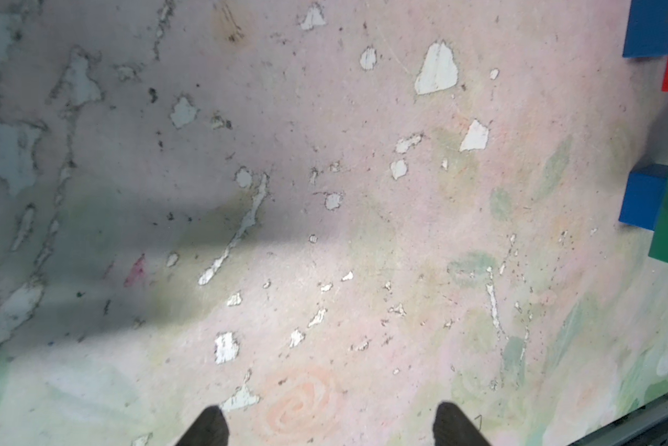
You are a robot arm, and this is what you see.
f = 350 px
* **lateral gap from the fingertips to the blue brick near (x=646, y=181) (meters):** right: 0.189
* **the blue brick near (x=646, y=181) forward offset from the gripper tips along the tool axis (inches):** 5.2
